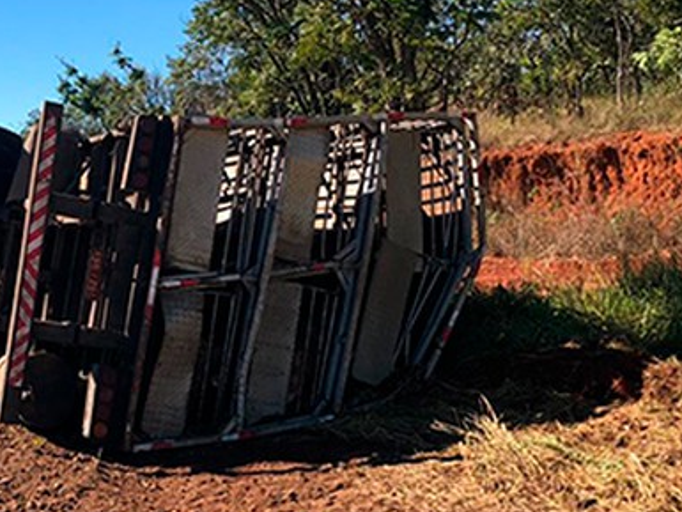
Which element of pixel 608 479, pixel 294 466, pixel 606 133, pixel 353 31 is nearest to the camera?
pixel 608 479

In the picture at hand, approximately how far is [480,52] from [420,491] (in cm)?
1718

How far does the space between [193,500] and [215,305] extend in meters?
1.61

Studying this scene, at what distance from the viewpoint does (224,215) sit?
22.4 feet

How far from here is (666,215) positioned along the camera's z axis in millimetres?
12294

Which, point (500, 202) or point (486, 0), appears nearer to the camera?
point (486, 0)

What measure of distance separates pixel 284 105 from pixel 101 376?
11.5 metres

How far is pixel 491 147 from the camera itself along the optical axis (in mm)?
16831

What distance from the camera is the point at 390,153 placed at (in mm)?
7465

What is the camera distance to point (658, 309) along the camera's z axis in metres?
8.13

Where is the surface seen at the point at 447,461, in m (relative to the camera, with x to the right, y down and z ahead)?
(0.70, 1.36, 5.47)

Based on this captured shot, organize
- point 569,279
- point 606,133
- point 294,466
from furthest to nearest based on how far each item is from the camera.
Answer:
point 606,133
point 569,279
point 294,466

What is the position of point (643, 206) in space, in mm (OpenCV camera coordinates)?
(4779, -782, 13046)

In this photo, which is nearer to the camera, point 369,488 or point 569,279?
point 369,488

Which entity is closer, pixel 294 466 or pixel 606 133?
pixel 294 466

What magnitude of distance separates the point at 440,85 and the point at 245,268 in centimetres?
824

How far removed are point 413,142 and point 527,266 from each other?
4.46 m

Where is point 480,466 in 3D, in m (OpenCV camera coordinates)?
(0.87, 1.32, 5.16)

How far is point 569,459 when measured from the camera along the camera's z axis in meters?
5.03

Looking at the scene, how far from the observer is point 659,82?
20.0 meters

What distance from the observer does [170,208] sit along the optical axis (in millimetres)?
5901

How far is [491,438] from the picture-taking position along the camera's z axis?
5.48m

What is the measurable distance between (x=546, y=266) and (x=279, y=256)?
5.87 m
